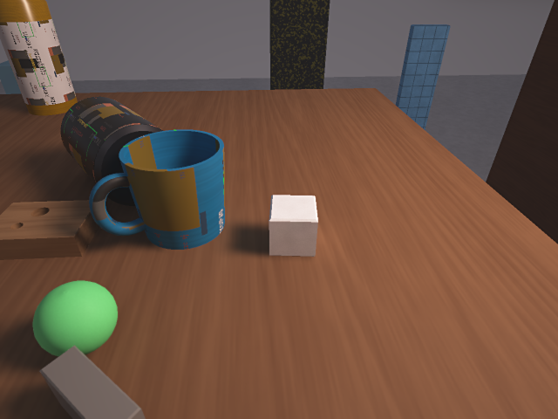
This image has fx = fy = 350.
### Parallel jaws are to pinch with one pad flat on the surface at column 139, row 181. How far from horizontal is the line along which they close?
3 degrees

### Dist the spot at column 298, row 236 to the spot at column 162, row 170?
0.103 m

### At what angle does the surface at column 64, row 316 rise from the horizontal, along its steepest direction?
38 degrees

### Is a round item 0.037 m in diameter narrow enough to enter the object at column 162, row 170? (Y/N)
Y

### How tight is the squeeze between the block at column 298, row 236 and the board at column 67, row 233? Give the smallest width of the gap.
0.140 m

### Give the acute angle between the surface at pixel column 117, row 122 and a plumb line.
82 degrees

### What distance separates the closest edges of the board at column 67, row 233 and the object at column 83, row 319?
0.062 m

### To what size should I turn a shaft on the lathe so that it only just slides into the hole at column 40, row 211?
0.013 m

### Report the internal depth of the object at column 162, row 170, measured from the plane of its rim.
0.063 m

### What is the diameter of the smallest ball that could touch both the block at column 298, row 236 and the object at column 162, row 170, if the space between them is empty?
0.037 m

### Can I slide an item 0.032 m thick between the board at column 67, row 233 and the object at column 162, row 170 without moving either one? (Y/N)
N

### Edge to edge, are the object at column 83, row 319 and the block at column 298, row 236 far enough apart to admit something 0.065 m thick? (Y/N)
Y

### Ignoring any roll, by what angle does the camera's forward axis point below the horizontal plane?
34 degrees

